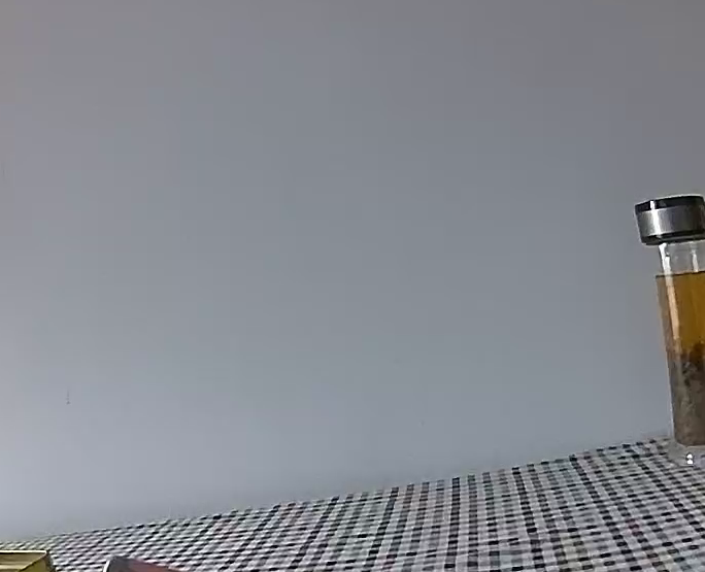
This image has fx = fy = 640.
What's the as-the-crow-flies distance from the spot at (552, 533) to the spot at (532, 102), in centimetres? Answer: 39.1
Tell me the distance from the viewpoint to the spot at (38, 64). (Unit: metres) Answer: 0.622
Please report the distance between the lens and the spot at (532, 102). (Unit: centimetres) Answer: 57.4
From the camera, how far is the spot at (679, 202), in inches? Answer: 18.1
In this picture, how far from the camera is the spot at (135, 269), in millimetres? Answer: 599
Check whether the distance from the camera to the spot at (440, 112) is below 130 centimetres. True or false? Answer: true
